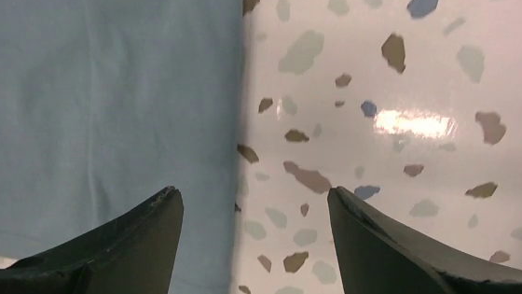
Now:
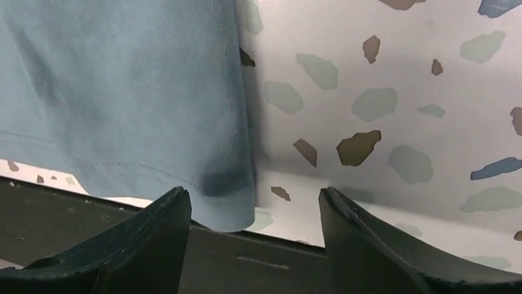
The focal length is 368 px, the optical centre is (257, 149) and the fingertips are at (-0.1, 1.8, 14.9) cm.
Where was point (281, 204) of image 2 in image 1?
out of view
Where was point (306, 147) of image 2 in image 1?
[265, 259]
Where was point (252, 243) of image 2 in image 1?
out of view
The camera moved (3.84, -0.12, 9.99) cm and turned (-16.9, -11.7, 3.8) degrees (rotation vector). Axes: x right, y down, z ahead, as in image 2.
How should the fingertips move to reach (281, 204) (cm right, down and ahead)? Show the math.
Same point in image 1: out of view, so can't triangulate
Depth ≈ 16.8 cm
Right of the camera = (x - centre x) * depth / focal length = (281 - 257) * 16.8 / 368 = 1.1 cm
Down from the camera = (y - centre y) * depth / focal length = (204 - 149) * 16.8 / 368 = 2.5 cm
Offset = (right, down, depth) - fingertips = (1.1, 2.5, 16.8) - (-0.1, 1.8, 14.9) = (1.2, 0.7, 1.9) cm
Between the fingers? no
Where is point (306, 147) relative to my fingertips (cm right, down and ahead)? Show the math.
Same point in image 1: (265, 259)
Lens distortion: small
Without the rotation = (265, 259) rotated by (16.9, 11.7, -3.8) degrees = (344, 145)
Parallax in x = 344 - 306 = 38 px
Pixels from centre = 344 - 257 = 87 px
Depth = (focal length * move right - pixels from centre * move ahead) / parallax = (368 * 3.84 - 87 * 9.99) / 38 = (1413.12 - 869.13) / 38 = 543.99 / 38 = 14.3 cm
Right of the camera = (x - centre x) * depth / focal length = (306 - 257) * 14.3 / 368 = 1.9 cm
Down from the camera = (y - centre y) * depth / focal length = (147 - 149) * 14.3 / 368 = -0.1 cm
Offset = (right, down, depth) - fingertips = (1.9, -0.1, 14.3) - (-0.1, 1.8, 14.9) = (2.0, -1.9, -0.6) cm
Between the fingers? maybe
